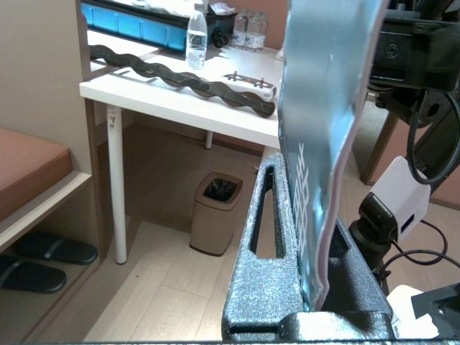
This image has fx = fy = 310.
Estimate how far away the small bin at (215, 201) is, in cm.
134.1
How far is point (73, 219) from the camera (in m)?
1.08
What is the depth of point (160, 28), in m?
1.12
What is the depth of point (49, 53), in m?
0.78
